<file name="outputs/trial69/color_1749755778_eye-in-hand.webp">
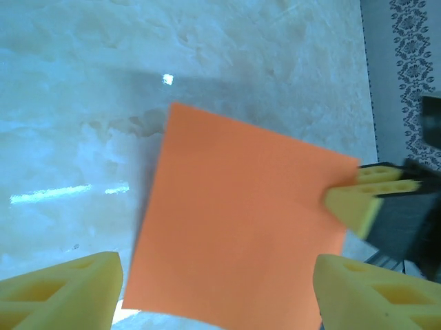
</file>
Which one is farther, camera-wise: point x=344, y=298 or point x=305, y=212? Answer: Point x=305, y=212.
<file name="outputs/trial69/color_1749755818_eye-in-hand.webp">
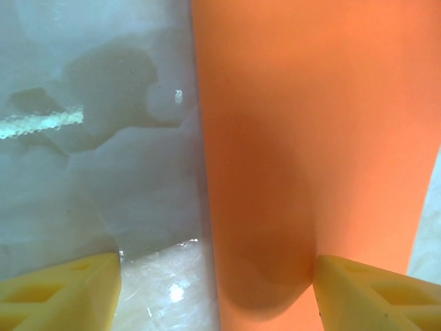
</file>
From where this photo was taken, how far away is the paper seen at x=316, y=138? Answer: 10.0 cm.
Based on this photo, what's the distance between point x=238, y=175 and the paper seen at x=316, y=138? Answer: 3.2 cm.
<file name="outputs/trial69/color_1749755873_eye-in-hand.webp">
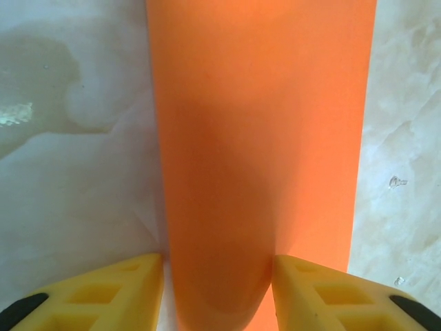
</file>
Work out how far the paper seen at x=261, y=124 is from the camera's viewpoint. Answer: 9.2 cm.
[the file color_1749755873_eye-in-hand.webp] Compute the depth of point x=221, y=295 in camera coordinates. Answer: 10.5 cm.
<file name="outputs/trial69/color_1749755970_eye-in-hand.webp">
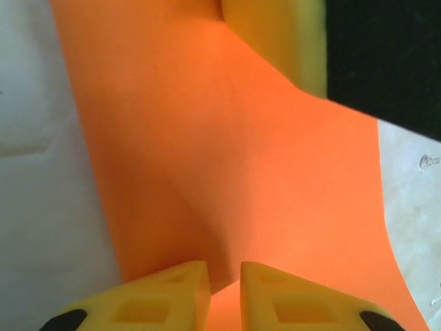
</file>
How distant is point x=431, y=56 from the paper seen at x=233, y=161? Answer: 6.1 cm.
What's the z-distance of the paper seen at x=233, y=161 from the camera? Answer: 9.1 cm.
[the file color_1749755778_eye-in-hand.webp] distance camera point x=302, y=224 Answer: 20.8 cm.
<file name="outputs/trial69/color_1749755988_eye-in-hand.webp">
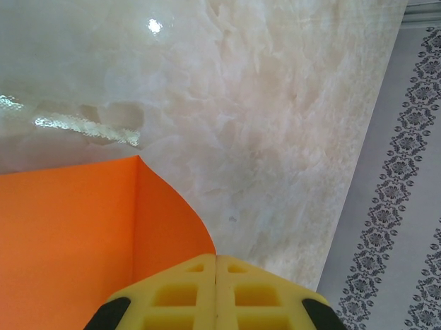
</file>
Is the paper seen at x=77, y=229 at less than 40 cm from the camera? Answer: Yes.
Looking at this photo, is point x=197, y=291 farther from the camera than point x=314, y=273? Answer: No.
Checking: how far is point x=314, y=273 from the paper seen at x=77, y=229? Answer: 55.4 cm.
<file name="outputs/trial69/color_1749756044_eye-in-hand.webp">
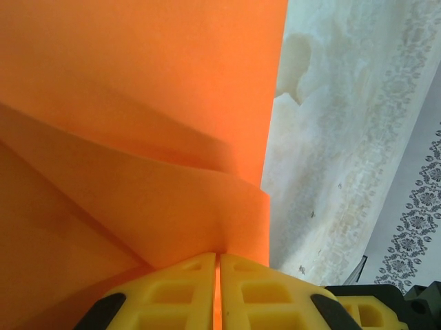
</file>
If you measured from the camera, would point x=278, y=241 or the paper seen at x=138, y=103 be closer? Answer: The paper seen at x=138, y=103.
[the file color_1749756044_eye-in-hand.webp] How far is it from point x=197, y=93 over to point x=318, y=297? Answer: 6.1 cm.
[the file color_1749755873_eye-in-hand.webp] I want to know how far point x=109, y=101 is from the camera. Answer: 7.4 cm.
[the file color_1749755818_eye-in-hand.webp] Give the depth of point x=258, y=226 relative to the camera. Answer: 10.3 cm.
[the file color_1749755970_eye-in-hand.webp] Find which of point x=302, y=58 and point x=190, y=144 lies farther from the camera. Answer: Point x=190, y=144.
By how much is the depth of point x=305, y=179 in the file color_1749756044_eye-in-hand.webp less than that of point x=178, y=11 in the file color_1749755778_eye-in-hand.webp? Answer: 12.9 cm.
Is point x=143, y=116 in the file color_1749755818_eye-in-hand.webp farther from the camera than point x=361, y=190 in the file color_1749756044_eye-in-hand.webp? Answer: No.
